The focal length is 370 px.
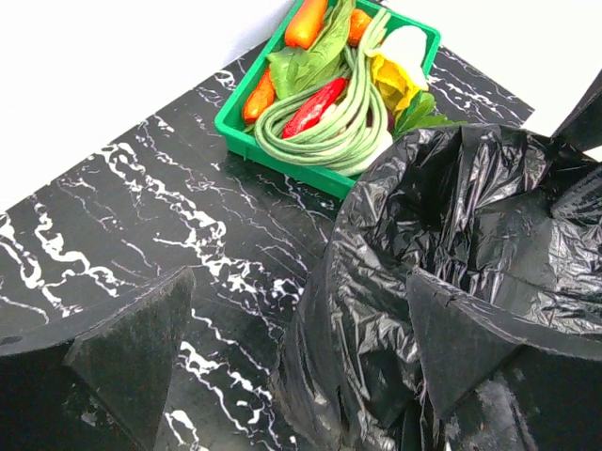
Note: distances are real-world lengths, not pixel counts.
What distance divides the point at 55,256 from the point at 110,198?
0.318 ft

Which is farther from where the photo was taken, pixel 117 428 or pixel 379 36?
pixel 379 36

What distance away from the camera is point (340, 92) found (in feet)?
1.761

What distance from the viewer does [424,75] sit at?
1.881 ft

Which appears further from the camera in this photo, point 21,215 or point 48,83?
point 21,215

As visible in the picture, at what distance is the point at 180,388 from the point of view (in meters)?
0.406

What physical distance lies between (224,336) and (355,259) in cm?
28.6

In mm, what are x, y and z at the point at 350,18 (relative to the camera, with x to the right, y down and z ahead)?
(77, -339, 585)

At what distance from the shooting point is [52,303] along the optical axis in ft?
1.381

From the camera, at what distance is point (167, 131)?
0.539 meters

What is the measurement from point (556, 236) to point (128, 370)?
26.9cm

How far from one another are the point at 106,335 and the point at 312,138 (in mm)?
413

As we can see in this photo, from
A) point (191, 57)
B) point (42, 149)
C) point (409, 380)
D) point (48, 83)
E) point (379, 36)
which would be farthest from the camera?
point (379, 36)

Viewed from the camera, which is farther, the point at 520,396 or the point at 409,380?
the point at 409,380

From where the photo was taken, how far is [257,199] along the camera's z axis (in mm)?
515

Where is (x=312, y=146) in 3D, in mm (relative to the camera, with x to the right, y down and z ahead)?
(13, -104, 461)

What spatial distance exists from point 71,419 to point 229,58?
62.3cm

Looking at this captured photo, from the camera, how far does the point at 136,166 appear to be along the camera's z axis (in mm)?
508

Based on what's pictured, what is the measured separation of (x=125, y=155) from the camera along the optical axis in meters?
0.512

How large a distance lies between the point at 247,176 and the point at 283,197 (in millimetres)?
61

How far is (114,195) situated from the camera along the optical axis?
48.6 cm

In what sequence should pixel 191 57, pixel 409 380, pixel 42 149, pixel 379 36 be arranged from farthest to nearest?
pixel 379 36
pixel 191 57
pixel 42 149
pixel 409 380

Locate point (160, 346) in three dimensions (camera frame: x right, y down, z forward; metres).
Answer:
(-0.045, 0.037, 0.115)
